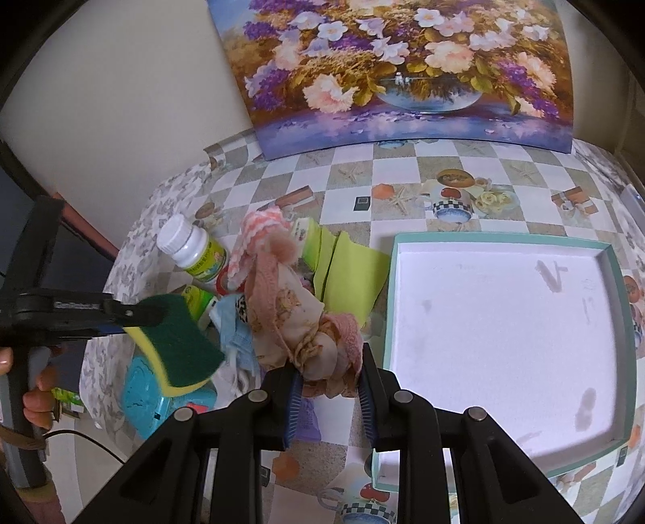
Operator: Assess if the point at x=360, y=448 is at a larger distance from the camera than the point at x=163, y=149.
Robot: No
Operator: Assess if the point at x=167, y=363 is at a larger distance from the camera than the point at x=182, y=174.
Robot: No
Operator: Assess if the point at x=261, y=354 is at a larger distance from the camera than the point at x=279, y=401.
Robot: Yes
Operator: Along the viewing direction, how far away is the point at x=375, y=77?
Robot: ~27.5 centimetres
